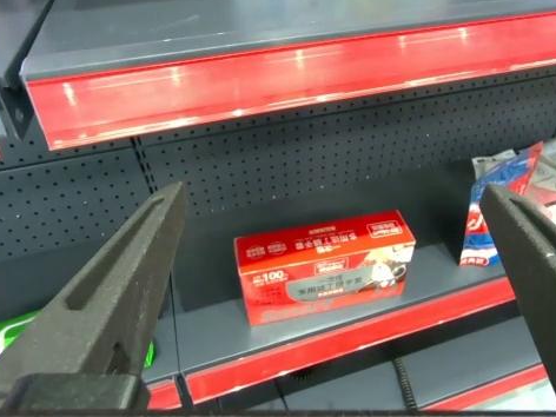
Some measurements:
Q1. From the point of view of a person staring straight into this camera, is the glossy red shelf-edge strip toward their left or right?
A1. Right.

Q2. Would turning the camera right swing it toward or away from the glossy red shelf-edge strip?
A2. Away from.

